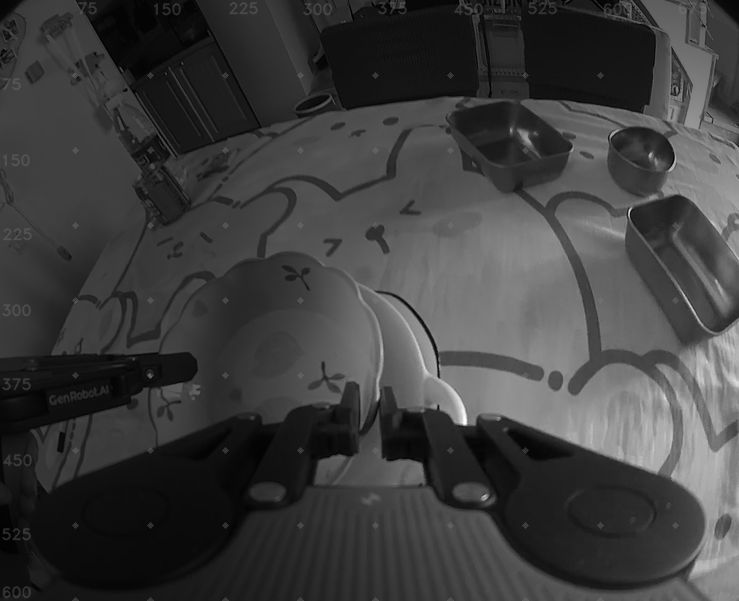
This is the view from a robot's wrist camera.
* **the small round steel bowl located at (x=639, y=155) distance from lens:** 29.7 centimetres
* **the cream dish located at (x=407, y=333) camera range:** 20.7 centimetres
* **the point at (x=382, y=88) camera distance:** 78.7 centimetres
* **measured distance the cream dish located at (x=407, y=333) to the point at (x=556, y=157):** 24.7 centimetres
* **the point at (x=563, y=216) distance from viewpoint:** 29.8 centimetres
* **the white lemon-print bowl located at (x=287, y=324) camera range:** 20.3 centimetres
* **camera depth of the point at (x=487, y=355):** 25.1 centimetres
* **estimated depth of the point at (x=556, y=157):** 28.1 centimetres
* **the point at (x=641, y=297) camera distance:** 23.2 centimetres
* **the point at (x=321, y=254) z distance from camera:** 34.8 centimetres
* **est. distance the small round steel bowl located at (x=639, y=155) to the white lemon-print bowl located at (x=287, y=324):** 45.2 centimetres
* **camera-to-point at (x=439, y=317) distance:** 27.7 centimetres
